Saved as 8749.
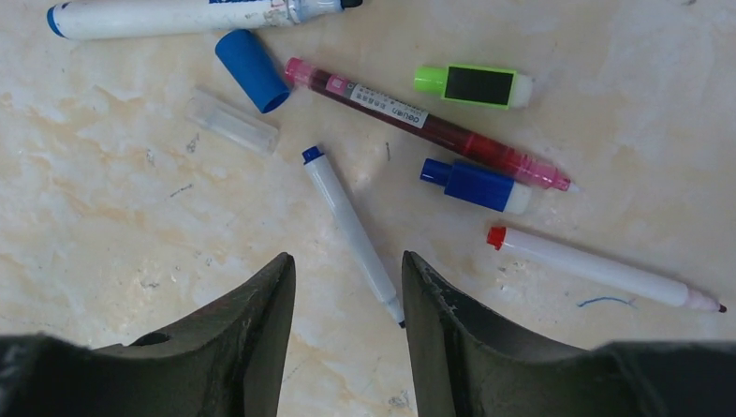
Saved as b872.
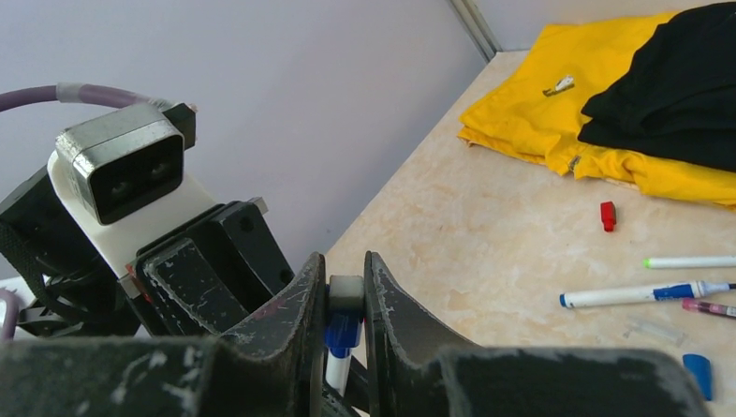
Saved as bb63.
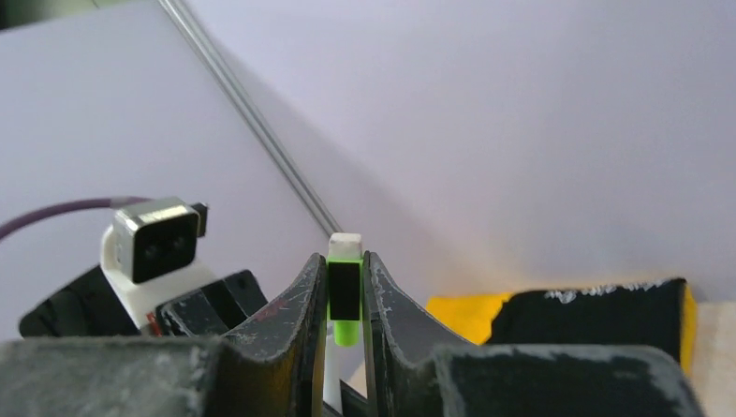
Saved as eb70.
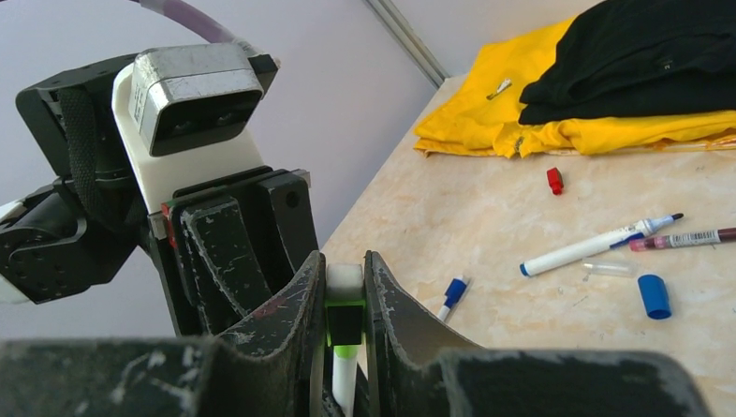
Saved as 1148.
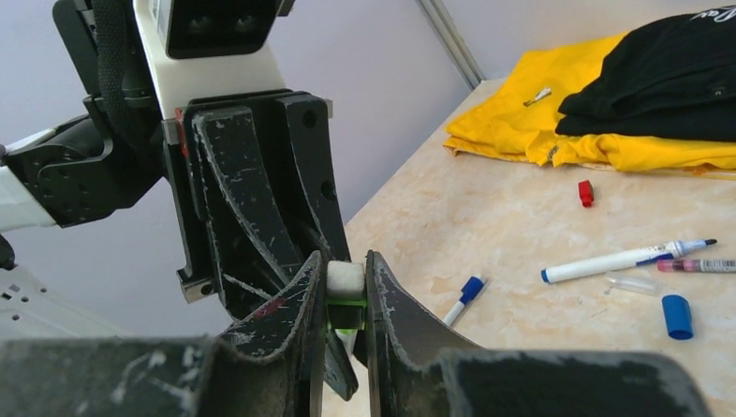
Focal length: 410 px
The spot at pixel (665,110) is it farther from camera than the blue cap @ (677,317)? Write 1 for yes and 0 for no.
1
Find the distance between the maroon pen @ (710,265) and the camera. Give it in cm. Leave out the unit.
32
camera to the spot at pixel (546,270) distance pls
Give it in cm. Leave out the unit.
41
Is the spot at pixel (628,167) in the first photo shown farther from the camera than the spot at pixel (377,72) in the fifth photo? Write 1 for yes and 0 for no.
0
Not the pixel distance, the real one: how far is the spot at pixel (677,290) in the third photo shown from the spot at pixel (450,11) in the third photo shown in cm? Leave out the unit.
48
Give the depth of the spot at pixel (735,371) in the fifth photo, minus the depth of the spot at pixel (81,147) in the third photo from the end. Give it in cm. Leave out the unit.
-45
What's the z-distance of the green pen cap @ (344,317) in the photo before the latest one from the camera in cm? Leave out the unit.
12
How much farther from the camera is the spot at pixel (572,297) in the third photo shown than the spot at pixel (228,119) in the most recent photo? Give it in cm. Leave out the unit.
47
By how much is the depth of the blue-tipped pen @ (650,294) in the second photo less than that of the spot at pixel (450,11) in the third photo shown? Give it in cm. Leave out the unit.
20
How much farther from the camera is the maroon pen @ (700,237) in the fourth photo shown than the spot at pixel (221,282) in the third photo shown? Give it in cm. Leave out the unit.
7
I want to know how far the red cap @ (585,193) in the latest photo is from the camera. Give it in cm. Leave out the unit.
45
